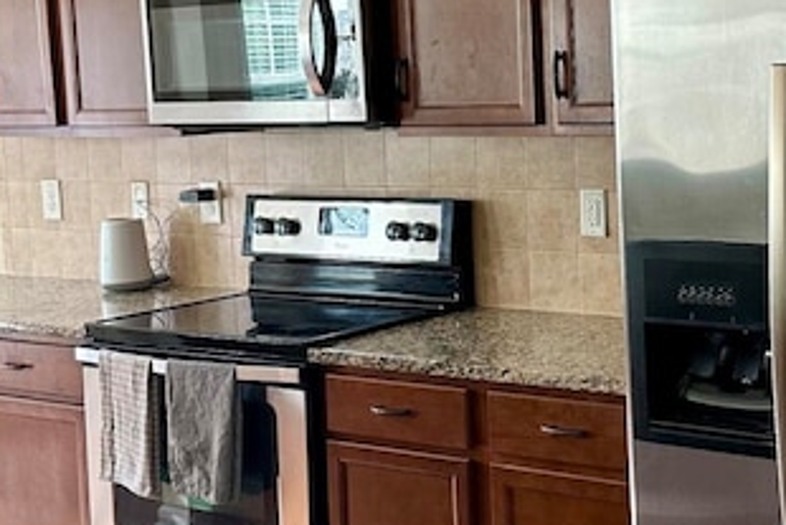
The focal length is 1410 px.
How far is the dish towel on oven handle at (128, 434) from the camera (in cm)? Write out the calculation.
Endpoints: (129, 354), (131, 494)
Real span: about 33.8 cm
Span in the image = sqrt((131 - 129)^2 + (494 - 354)^2) = 140 px
Depth = focal length * real span / span in the image = 1410 * 33.8 / 140 = 340.4 cm
